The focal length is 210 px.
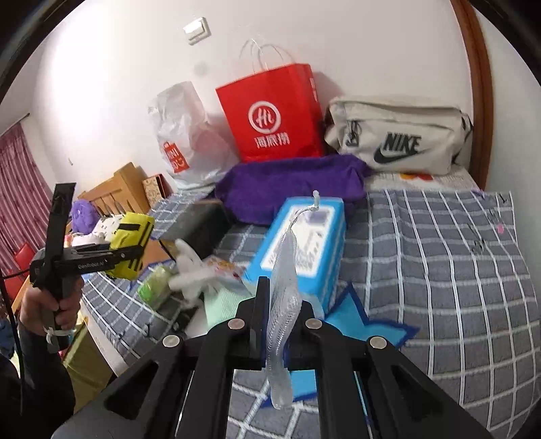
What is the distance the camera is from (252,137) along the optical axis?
0.515 m

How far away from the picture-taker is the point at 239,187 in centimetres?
52.1

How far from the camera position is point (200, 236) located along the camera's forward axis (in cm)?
33.5

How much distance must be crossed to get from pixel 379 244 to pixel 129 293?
456 mm

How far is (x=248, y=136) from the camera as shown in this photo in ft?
1.699

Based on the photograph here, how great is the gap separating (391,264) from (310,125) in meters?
0.362

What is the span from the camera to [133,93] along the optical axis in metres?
0.615

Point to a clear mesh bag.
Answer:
[284,270]

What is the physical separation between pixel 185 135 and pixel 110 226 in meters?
1.163

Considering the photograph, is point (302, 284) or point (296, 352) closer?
point (296, 352)

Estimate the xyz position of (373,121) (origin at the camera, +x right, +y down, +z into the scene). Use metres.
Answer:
(0.213, -0.234, 0.370)

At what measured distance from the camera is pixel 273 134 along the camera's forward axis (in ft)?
1.594

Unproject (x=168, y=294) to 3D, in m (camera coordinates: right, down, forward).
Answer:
(-0.170, 0.104, 0.291)

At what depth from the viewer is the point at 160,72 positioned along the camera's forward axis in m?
0.531

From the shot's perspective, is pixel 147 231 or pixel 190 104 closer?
pixel 147 231

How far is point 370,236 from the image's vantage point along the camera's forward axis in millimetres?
291

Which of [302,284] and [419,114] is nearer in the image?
[302,284]

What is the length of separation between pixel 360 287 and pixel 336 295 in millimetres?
33
